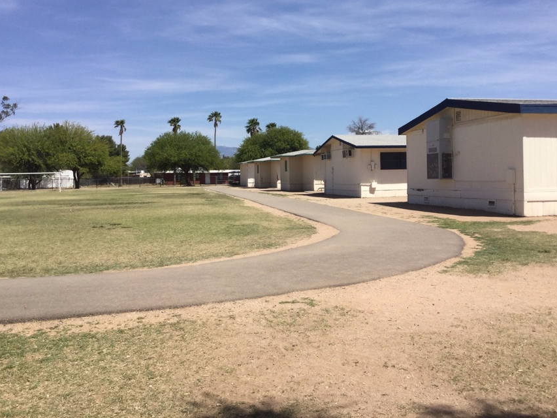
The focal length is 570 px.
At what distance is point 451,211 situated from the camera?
68.8 feet

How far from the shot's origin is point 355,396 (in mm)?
4330

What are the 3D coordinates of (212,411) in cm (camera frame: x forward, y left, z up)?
(407, 47, -144)

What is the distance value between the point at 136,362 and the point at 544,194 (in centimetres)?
1611

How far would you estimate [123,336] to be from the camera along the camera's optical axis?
5.87 m

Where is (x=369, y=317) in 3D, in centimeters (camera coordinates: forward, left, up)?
(648, -104, -123)

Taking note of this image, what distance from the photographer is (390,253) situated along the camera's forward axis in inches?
439

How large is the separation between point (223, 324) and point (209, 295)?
1432 mm

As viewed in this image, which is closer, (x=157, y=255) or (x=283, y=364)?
(x=283, y=364)

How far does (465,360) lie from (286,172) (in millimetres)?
45520

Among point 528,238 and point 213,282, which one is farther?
point 528,238

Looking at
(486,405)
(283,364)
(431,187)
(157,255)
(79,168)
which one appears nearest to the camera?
(486,405)

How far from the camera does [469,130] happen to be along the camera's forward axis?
67.6ft

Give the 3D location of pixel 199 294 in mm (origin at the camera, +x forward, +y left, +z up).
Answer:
(7735, 1065, -1149)

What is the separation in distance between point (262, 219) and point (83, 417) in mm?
16220

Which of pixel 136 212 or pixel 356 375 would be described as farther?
pixel 136 212

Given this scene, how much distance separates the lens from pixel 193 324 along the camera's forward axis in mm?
6279

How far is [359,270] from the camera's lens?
30.7ft

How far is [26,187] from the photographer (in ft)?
260

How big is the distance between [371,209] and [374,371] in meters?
19.5

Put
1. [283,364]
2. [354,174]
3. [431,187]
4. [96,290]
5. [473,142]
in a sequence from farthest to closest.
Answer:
[354,174] → [431,187] → [473,142] → [96,290] → [283,364]

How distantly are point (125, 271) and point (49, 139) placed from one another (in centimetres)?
7279

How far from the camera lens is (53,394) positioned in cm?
440
